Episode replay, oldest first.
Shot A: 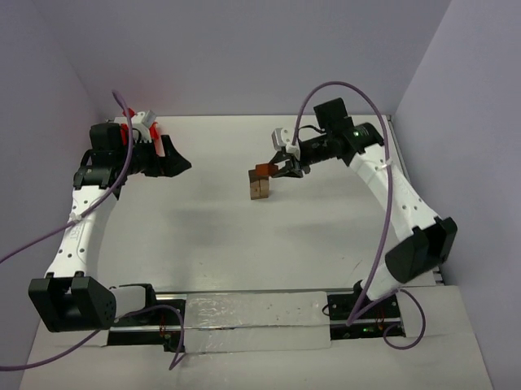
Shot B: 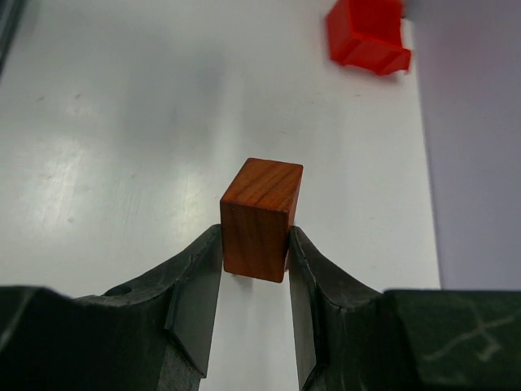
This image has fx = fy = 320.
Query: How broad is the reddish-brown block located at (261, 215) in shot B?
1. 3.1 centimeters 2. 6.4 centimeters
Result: 1.
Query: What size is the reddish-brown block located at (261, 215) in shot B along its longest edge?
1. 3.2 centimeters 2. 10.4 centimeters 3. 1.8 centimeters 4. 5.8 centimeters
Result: 4.
